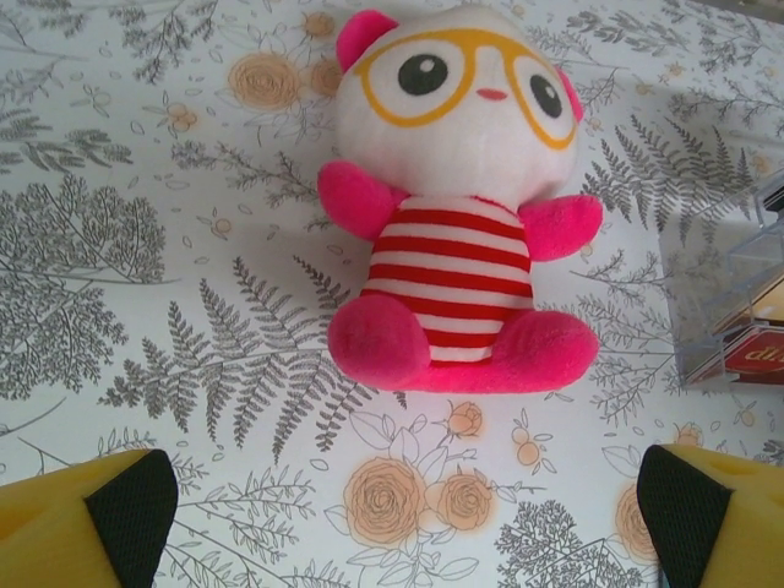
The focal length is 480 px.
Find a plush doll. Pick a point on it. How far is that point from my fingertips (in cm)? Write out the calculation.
Where the fingertips would meet: pixel (405, 469), depth ~ 9.4 cm
Plush doll: pixel (458, 119), depth ~ 20.1 cm
Ahead = object depth - fingertip depth = 20.1 - 9.4 = 10.7 cm
Right of the fingertips ~ 2.5 cm
Down from the fingertips ~ -10.8 cm
Distance = sqrt(ahead**2 + right**2 + down**2) = sqrt(10.7**2 + 2.5**2 + (-10.8)**2) = 15.4 cm
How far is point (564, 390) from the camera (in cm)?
26.8
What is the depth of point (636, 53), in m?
0.358
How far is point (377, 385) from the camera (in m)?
0.193
